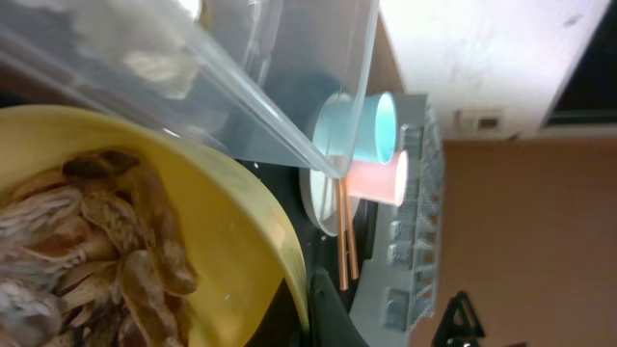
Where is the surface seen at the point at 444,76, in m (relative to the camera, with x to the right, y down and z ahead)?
(0.353, -0.255, 0.810)

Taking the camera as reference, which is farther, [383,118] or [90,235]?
[383,118]

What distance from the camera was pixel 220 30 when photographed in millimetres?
236

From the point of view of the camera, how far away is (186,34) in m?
0.091

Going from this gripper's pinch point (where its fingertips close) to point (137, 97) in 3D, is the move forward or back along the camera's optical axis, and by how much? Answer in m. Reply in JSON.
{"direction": "forward", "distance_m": 0.078}

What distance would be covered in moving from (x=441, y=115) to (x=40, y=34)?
1033 millimetres

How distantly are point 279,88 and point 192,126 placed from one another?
0.109m

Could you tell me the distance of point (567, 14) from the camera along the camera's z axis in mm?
576

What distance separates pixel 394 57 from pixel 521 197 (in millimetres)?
635

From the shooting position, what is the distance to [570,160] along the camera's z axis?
97.5 cm

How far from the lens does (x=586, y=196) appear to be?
92.7 centimetres

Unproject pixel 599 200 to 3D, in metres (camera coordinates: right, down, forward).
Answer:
(0.853, 0.078, 0.911)

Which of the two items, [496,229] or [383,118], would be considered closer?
[383,118]

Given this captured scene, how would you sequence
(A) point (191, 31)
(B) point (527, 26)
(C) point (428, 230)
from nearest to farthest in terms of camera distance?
(A) point (191, 31) → (B) point (527, 26) → (C) point (428, 230)

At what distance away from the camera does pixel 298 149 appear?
15.9 cm

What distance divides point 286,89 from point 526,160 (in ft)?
3.389

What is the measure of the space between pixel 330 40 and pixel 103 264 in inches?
8.73

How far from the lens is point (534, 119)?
947 mm

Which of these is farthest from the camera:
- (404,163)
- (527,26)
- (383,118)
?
(527,26)

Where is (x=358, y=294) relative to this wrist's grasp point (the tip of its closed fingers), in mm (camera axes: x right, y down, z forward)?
(84, 170, 435)

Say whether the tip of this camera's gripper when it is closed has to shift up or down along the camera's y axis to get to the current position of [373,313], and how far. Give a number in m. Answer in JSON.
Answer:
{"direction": "down", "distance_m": 0.195}

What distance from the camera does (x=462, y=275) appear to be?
3.200 ft

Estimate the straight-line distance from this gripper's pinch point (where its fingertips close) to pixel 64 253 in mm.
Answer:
81

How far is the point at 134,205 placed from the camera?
0.349ft

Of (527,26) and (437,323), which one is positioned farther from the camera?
(437,323)

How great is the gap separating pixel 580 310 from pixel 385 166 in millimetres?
863

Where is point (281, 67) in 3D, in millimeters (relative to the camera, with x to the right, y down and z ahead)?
(-25, -98, 287)
